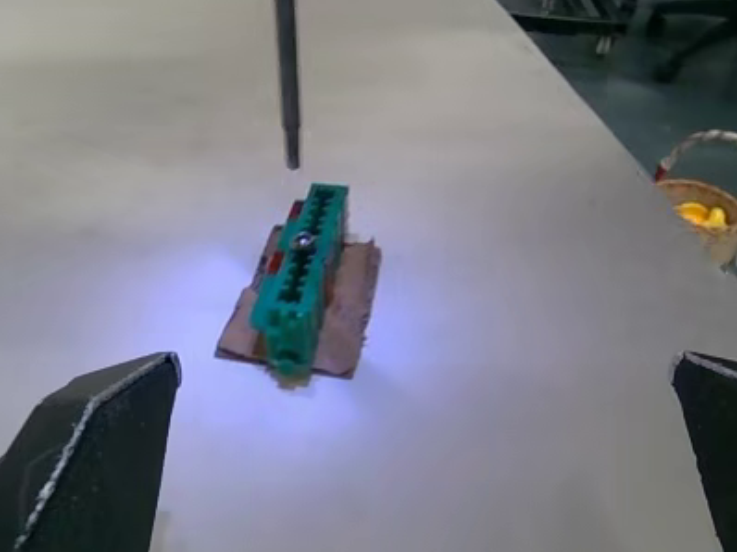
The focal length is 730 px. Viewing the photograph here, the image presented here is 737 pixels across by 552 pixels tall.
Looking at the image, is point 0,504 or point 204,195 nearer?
point 0,504

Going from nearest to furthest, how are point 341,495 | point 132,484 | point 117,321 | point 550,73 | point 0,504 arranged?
point 0,504
point 132,484
point 341,495
point 117,321
point 550,73

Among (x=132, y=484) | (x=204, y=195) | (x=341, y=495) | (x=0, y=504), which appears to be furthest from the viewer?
(x=204, y=195)

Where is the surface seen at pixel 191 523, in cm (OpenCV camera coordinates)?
(-2.9, 4.0, 11.5)

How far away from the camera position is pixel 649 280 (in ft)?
0.56

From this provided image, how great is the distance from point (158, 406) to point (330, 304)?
0.06 meters

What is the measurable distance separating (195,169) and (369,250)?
0.06 meters

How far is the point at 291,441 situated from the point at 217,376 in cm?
2.2

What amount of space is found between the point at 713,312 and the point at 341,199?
8.7 cm

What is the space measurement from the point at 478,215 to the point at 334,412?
2.91 inches

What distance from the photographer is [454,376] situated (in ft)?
0.47

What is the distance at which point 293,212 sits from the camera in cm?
16.8

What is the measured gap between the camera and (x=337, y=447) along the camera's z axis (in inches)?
5.06

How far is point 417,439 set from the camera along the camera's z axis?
13.0cm

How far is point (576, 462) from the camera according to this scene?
128 millimetres

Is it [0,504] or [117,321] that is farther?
[117,321]

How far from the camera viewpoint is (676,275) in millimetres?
171

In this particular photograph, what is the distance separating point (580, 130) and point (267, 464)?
5.91 inches

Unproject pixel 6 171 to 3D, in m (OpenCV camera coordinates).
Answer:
(-0.094, -0.027, 0.190)

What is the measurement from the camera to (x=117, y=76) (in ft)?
0.77

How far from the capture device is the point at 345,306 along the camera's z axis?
0.15m

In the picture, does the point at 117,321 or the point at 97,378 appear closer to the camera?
the point at 97,378

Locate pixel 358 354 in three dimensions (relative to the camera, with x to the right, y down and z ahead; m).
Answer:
(-0.002, 0.016, 0.146)
